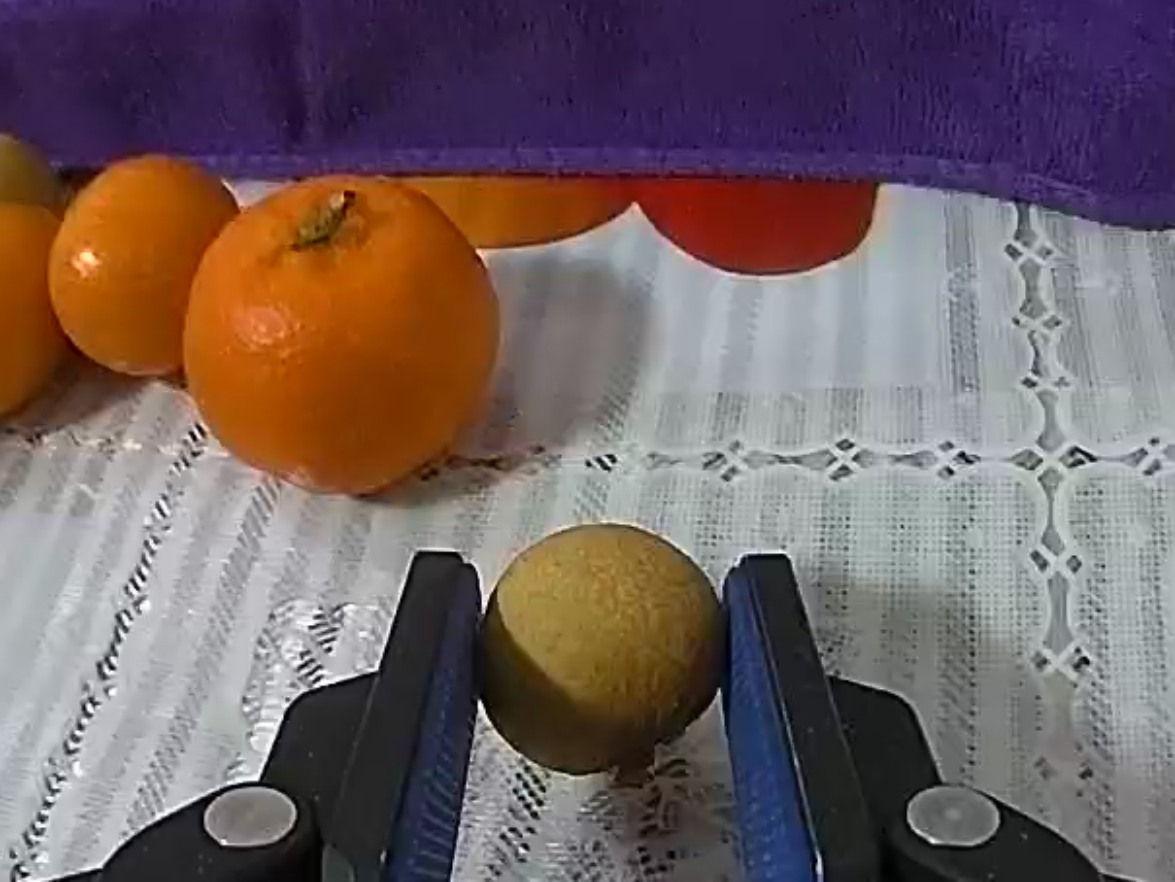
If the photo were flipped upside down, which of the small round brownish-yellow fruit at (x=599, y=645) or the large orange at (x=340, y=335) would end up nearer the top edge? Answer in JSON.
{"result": "the small round brownish-yellow fruit"}
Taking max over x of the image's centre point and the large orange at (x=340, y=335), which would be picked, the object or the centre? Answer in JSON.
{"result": "the centre"}
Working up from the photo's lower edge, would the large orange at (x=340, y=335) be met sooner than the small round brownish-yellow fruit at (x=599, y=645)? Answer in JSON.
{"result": "no"}
